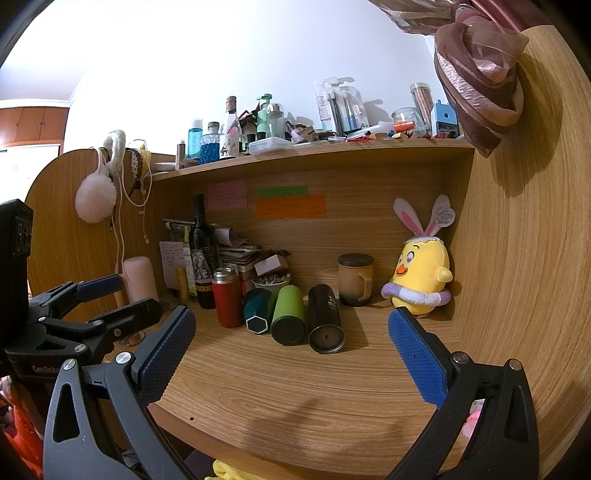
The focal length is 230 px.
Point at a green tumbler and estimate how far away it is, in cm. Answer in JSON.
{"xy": [288, 327], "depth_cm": 39.3}
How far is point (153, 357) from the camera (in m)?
0.068
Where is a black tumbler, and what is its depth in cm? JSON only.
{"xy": [327, 335], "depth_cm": 36.8}
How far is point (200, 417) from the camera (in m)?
0.221
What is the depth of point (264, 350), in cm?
38.9
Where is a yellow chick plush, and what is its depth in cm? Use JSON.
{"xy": [419, 279], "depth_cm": 40.7}
